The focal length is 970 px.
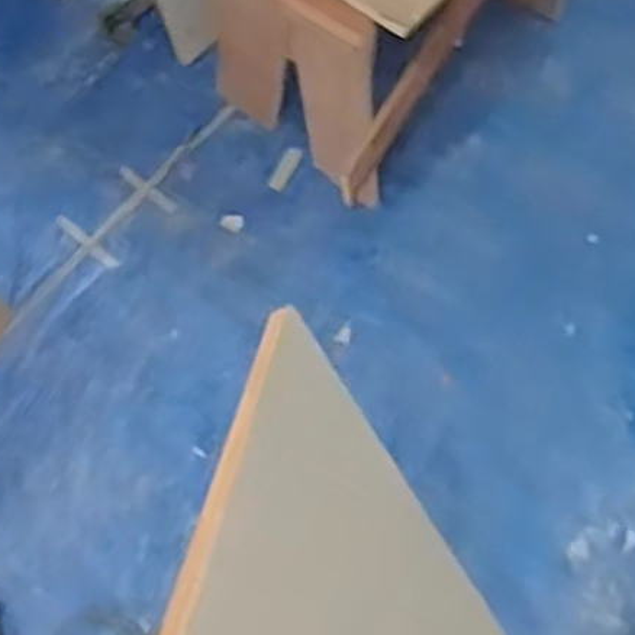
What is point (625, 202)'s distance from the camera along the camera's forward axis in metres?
1.77

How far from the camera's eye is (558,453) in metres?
1.58

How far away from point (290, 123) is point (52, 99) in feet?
1.62

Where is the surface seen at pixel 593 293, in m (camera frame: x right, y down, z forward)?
(0.480, -0.043, 1.692)

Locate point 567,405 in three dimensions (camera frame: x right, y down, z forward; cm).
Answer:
(40.9, 14.1, 160.4)

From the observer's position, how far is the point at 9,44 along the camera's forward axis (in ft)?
6.47

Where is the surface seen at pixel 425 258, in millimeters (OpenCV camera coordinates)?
(196, -108, 1762)

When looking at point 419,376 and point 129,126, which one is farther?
point 129,126

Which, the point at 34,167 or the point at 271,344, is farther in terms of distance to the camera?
the point at 34,167

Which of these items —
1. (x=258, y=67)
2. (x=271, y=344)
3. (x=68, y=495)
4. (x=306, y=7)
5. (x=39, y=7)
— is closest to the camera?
(x=271, y=344)

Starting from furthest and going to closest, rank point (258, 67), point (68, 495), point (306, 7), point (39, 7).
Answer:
point (39, 7), point (258, 67), point (68, 495), point (306, 7)

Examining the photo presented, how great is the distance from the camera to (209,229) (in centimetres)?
177.2

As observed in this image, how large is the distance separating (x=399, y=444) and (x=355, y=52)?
0.62 m

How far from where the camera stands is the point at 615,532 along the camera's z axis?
1530 mm

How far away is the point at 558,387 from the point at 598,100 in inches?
23.27

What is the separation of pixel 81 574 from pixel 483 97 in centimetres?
111.5

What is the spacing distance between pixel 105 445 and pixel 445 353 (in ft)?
1.93

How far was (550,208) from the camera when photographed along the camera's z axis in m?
1.79

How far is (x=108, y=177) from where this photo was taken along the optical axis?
6.016ft

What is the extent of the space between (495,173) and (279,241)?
1.402 feet

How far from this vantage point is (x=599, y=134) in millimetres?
1824

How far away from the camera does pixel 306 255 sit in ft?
5.75
